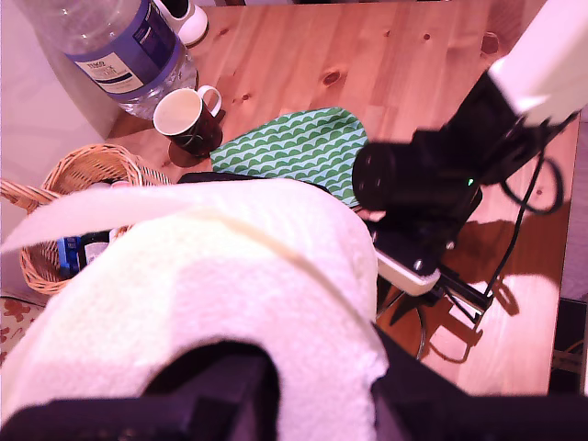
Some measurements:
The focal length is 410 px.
(1) camera to the bottle at (120, 47) distance pls
Tell me briefly.
Solution: It's 0.590 meters away.
(2) camera distance: the paper towel roll at (210, 293) less than the mug at (186, 122)?
Solution: Yes.
(3) 0.2 meters — is point (565, 43) closer than that to the camera?
Solution: No.
(4) Guess how far point (428, 63) is from the lens. Tell me briefly.
Solution: 0.619 meters from the camera.
